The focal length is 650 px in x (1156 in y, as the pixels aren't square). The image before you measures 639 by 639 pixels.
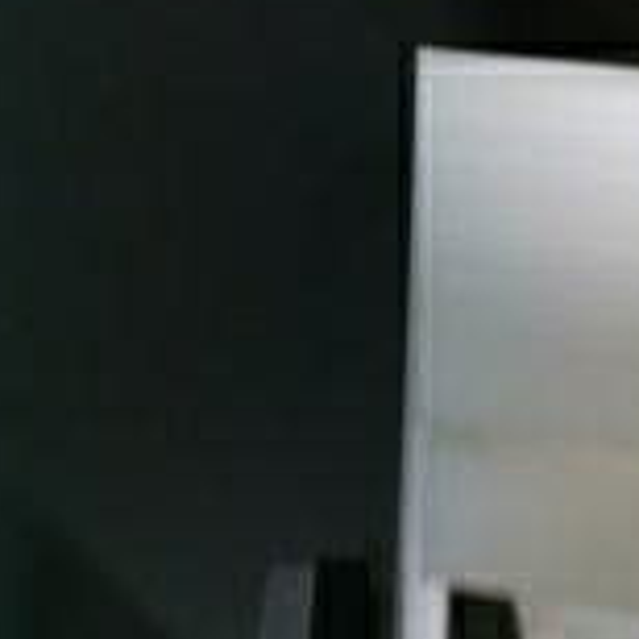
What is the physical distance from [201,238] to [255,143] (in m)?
0.018

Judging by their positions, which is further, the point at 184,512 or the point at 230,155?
the point at 184,512

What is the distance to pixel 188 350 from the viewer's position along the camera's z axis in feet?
0.493

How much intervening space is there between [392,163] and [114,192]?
0.208 feet

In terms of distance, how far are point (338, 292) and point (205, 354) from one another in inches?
1.31

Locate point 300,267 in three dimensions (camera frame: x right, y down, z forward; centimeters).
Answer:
(-0.4, -0.6, 13.7)

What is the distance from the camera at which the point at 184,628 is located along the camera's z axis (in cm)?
16.7

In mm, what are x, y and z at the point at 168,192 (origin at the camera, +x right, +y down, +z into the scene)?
(-33, -15, 144)

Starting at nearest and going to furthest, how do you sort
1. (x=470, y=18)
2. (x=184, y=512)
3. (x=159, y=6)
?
(x=470, y=18)
(x=159, y=6)
(x=184, y=512)

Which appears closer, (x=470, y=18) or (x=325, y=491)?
(x=470, y=18)

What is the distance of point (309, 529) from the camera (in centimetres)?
14.9

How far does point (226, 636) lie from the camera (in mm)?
164

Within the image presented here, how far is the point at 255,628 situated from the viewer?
0.525ft

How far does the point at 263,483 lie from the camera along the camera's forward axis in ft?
0.495

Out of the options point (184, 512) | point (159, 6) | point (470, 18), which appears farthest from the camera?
point (184, 512)

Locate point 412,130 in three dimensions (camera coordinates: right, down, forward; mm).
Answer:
(18, -20, 123)

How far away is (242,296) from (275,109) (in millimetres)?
25

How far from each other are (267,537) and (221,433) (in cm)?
1.7

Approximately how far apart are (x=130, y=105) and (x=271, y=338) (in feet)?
0.134

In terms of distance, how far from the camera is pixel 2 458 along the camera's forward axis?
0.578ft

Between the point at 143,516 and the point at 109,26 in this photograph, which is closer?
the point at 109,26

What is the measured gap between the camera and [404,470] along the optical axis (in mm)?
139

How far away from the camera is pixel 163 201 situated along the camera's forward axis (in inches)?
5.70
